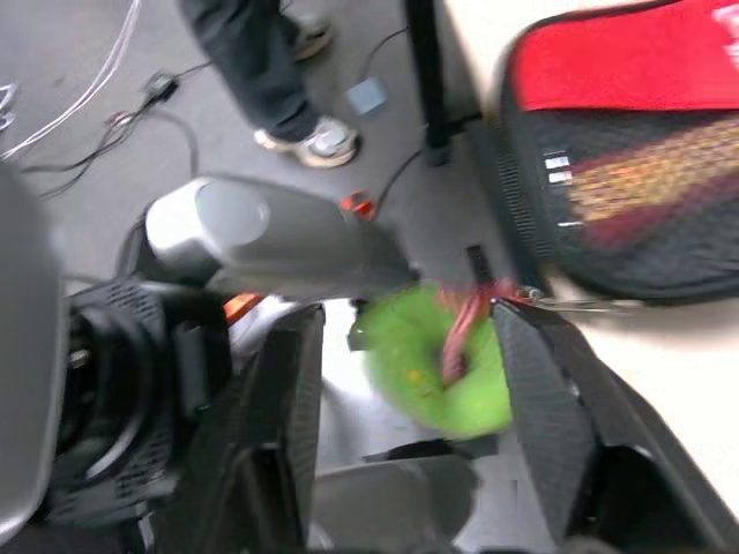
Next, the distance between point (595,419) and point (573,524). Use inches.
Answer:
around 0.7 inches
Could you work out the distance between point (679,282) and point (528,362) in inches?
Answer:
around 4.4 inches
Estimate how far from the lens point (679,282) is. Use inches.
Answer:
around 6.3 inches
